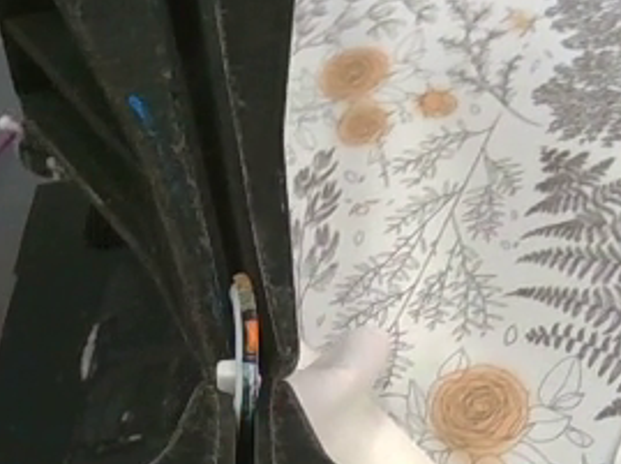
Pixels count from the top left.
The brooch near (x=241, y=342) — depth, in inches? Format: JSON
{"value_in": 5.8}

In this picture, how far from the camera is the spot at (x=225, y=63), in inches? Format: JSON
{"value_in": 5.6}

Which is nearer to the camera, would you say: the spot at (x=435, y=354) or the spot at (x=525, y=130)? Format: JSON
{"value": "spot at (x=435, y=354)"}

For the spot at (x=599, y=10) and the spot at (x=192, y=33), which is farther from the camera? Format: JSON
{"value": "spot at (x=599, y=10)"}

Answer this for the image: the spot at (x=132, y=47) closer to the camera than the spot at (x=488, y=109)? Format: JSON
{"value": true}

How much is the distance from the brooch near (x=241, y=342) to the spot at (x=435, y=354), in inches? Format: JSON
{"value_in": 9.7}

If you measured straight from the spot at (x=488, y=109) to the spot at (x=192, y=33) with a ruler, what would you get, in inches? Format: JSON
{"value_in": 13.1}

